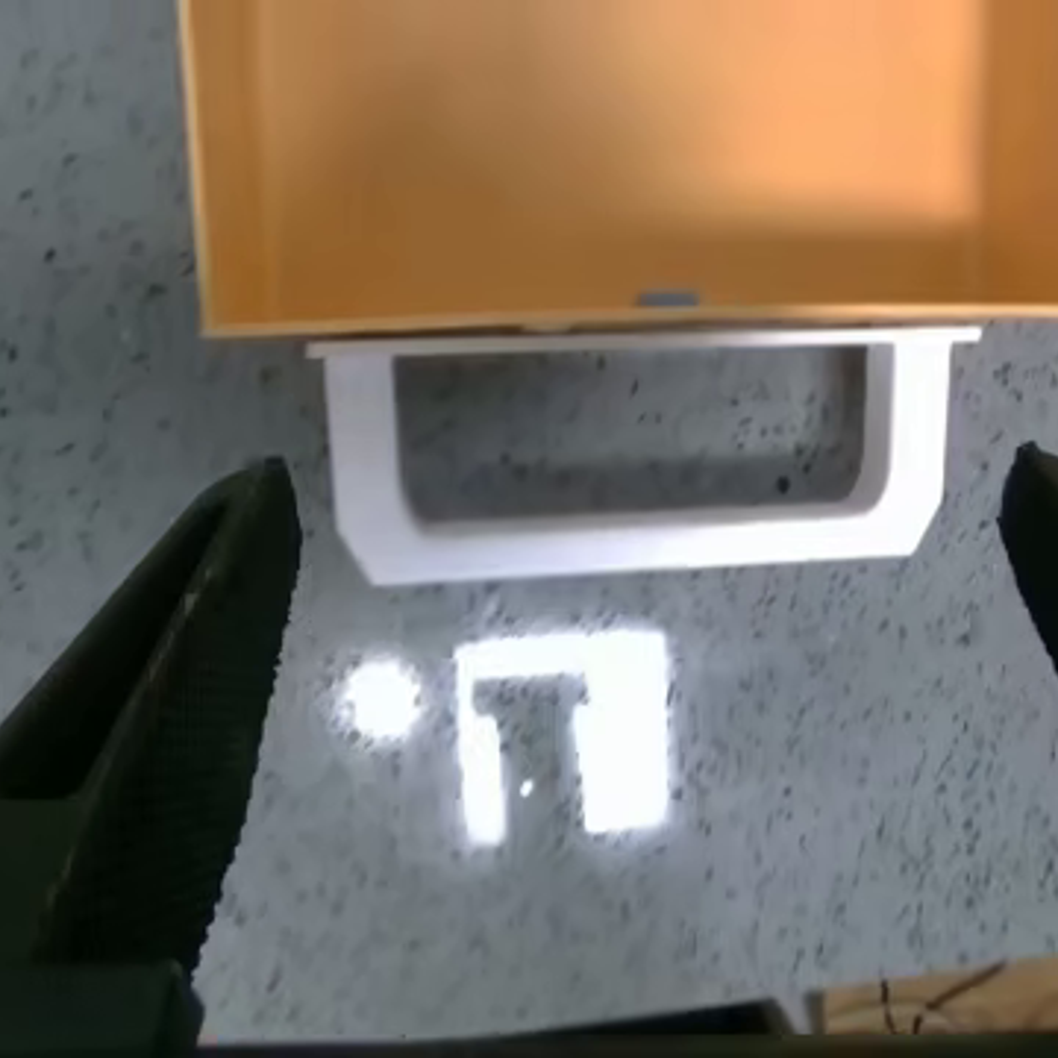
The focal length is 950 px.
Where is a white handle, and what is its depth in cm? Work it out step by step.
Pixel: (865, 527)
Opposite edges: (333, 463), (941, 448)
Size in pixels = √((941 − 333)² + (463 − 448)²) = 608 px
Physical size ≈ 14.5 cm
Depth = focal length × physical size ÷ size in pixels = 950 × 14.5 ÷ 608 = 22.7 cm
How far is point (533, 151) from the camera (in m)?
0.242
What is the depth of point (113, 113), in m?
0.227
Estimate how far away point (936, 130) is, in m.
0.257
